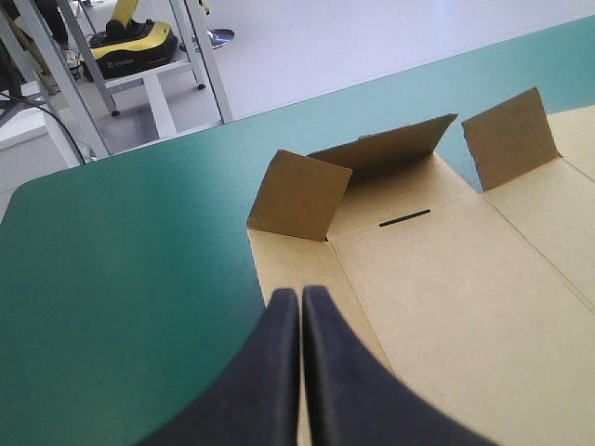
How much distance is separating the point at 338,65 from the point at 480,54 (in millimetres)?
1868

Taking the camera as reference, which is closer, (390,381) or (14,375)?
(390,381)

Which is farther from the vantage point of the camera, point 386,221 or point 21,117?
point 21,117

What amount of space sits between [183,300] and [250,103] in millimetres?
2057

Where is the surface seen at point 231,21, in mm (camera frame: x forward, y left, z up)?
(3538, 474, 1367)

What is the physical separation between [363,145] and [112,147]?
2.089 m

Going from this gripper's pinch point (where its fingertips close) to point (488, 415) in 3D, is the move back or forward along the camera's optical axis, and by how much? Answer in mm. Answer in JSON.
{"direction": "forward", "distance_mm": 213}

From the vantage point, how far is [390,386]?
7.3 centimetres

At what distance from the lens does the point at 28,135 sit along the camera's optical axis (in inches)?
50.86

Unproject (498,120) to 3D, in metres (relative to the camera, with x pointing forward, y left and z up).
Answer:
(0.494, -0.218, 0.085)

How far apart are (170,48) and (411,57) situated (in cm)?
151.1

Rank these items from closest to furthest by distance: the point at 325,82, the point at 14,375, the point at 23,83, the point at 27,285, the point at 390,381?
the point at 390,381, the point at 14,375, the point at 27,285, the point at 23,83, the point at 325,82

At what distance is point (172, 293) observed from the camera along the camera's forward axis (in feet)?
1.615

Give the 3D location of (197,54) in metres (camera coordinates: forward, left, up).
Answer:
(2.533, 0.528, 0.801)

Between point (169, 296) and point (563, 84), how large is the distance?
2.032ft

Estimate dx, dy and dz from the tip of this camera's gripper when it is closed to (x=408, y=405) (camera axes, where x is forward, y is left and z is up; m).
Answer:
(-0.053, -0.015, 0.002)

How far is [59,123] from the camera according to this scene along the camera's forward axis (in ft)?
4.921

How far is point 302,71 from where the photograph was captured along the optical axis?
2635mm

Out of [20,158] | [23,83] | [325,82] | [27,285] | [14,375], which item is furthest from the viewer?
[325,82]

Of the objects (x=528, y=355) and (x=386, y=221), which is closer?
(x=528, y=355)

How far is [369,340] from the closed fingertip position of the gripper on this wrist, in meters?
0.298

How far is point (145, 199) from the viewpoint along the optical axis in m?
0.647

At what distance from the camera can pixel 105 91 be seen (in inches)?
101.60

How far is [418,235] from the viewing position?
484mm

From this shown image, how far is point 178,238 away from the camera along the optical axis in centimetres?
56.4

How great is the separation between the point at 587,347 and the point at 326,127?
45.6 cm

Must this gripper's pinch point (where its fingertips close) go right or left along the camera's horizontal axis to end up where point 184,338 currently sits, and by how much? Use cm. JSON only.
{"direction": "left", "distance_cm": 10.6}
